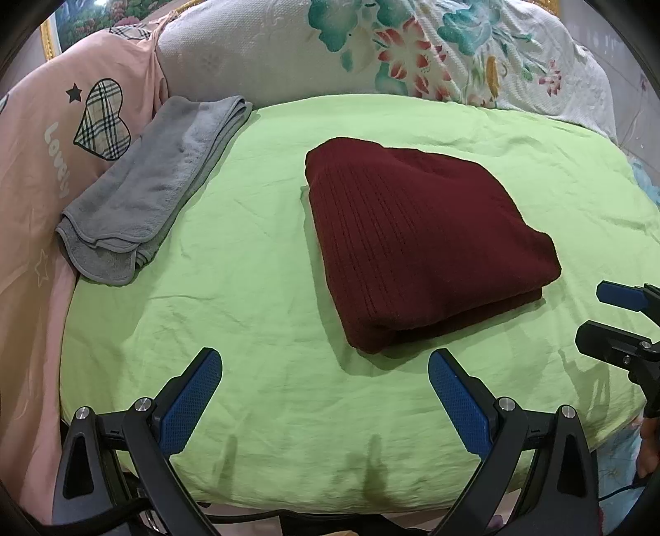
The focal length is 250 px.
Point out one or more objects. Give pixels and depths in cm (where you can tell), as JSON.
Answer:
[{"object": "white floral pillow", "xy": [371, 52]}, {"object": "folded grey towel", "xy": [157, 189], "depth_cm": 34.3}, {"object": "pink heart-print cover", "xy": [49, 135]}, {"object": "dark red knitted garment", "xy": [416, 243], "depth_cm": 18.4}, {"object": "light green sheet", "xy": [247, 297], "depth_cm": 25.5}]

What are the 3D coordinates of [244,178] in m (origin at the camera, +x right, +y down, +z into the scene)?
(-0.137, -0.167, 0.391)

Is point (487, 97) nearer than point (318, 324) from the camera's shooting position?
No

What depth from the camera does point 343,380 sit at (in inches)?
7.76

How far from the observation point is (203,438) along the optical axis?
174mm

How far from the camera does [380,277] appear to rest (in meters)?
0.181

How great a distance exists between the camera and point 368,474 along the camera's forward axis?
15.2 centimetres

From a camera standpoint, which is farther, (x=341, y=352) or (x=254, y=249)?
(x=254, y=249)

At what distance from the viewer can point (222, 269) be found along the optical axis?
28.3cm

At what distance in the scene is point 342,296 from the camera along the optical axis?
0.192m

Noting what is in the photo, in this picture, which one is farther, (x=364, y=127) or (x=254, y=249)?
(x=364, y=127)

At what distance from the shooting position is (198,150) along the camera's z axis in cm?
40.1

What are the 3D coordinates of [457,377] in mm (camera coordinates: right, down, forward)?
(51, 39, 85)

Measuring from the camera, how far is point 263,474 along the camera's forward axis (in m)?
0.158

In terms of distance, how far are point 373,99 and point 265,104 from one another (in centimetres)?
26.6

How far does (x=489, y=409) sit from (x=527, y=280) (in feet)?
0.598

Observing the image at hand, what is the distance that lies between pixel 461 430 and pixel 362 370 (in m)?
0.130

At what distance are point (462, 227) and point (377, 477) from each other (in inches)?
8.55
